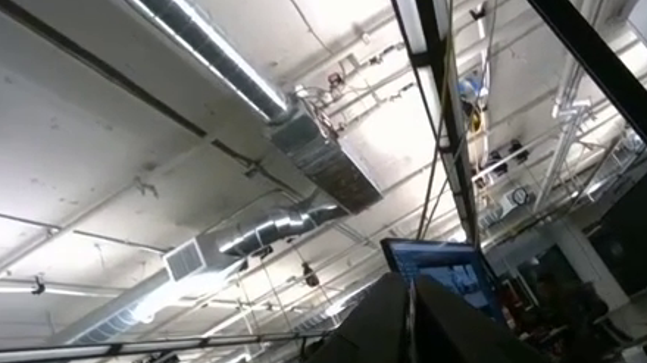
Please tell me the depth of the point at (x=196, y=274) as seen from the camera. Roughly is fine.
3.7 m, roughly.
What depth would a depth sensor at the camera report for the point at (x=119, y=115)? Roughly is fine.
I'd say 2.7 m.
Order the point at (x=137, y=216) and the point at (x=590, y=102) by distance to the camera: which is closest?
The point at (x=137, y=216) is closest.
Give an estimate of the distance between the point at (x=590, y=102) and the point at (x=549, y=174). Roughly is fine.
Straight line: 0.9 m.
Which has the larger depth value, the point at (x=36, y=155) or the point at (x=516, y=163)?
The point at (x=516, y=163) is further away.
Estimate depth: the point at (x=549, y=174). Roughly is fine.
Depth: 4.8 m.
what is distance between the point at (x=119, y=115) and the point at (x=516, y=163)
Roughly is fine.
It's about 3.8 m.
